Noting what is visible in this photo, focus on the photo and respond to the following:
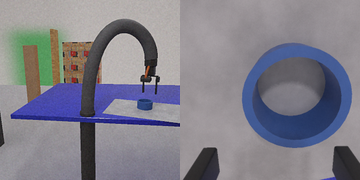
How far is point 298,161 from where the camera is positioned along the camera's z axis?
222 mm

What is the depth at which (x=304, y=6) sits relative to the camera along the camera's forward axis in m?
0.163

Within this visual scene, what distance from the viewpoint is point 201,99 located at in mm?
198

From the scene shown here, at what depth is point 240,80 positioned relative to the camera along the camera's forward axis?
0.620 feet

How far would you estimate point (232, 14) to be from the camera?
0.167m

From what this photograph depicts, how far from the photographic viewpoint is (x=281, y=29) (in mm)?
170
